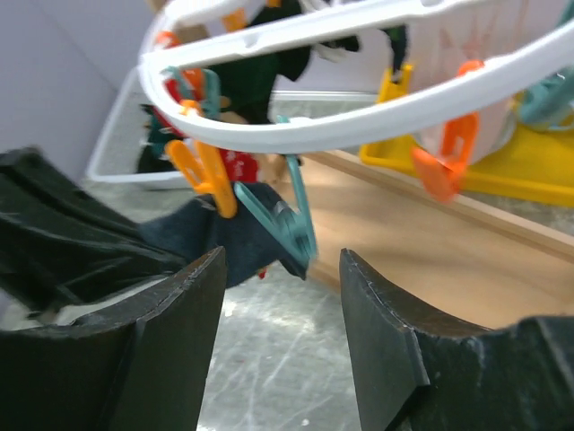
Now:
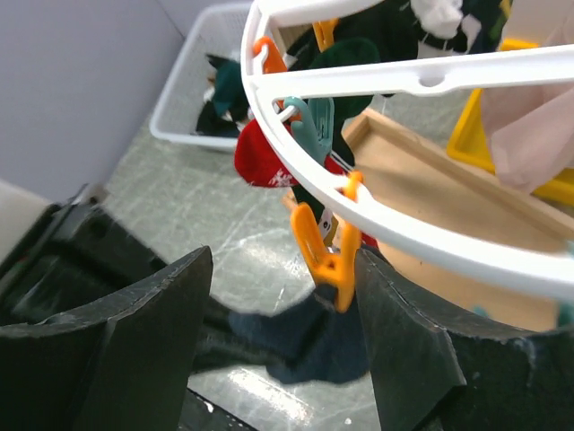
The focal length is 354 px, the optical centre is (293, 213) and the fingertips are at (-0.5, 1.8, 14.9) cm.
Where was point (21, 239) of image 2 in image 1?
out of view
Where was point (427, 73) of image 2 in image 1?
[248, 40]
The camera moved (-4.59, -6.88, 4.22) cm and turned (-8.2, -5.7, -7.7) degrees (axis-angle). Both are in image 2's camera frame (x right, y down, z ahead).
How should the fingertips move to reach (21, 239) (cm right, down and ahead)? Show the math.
Match in image 1: out of view, so can't triangulate
Estimated depth ≈ 15.0 cm
Right of the camera ≈ -11.7 cm
Down from the camera ≈ 1.1 cm
Offset = (right, down, depth) − fingertips = (-11.7, 1.1, 15.0) − (-0.5, 1.8, 14.9) = (-11.2, -0.7, 0.1) cm
Would the fingertips close on that exact spot? no
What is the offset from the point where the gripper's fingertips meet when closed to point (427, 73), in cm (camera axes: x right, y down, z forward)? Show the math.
Match in image 1: (248, 40)
Lens distortion: small
Without the rotation = (248, 40) rotated by (8.2, 5.7, 7.7) degrees = (310, -29)
Parallax in x = 310 − 427 = -117 px
Pixels from centre = 310 − 293 = 17 px
Depth = (focal length × move right − pixels from centre × move ahead) ÷ parallax = (354 × (-4.59) − 17 × 4.22) ÷ (-117) = (-1624.86 − 71.74) ÷ (-117) = -1696.6 ÷ (-117) = 14.5 cm
Right of the camera = (x − centre x) × depth ÷ focal length = (427 − 293) × 14.5 ÷ 354 = 5.5 cm
Down from the camera = (y − centre y) × depth ÷ focal length = (73 − 213) × 14.5 ÷ 354 = -5.7 cm
Offset = (right, down, depth) − fingertips = (5.5, -5.7, 14.5) − (-0.5, 1.8, 14.9) = (6.0, -7.5, -0.4) cm
Would the fingertips close on that exact spot? no
